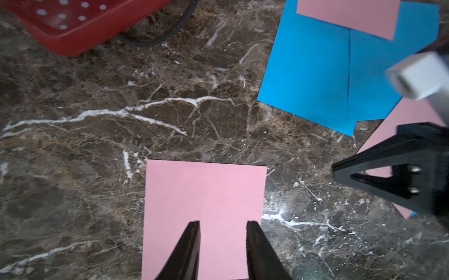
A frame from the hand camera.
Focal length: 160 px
(1) Relative to the pink paper near 370,16, is the camera's pointing error a rightward one?
Solution: no
(2) To drop the blue paper near 376,54 out of the shot soonest, which way should the camera pan, right or left?
Solution: left
